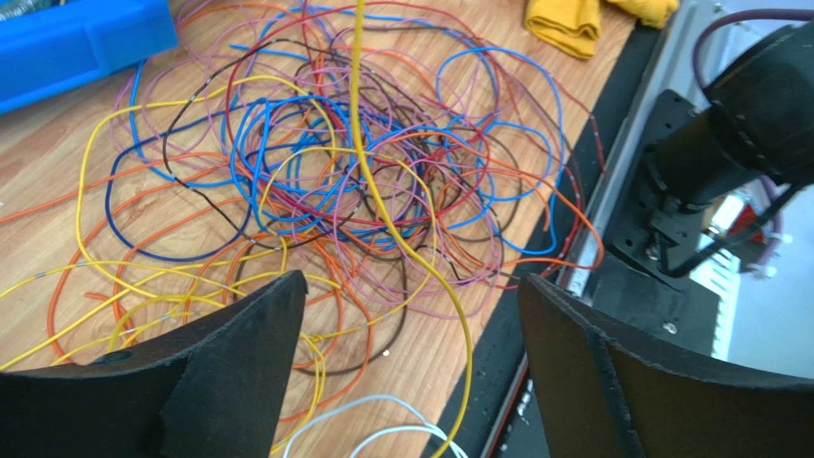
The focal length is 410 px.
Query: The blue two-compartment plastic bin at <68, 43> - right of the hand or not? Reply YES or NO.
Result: NO.
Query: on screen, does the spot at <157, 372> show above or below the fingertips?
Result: Below.
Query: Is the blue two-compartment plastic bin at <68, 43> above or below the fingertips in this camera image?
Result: Above.
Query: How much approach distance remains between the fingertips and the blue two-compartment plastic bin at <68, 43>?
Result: About 11.6 cm.
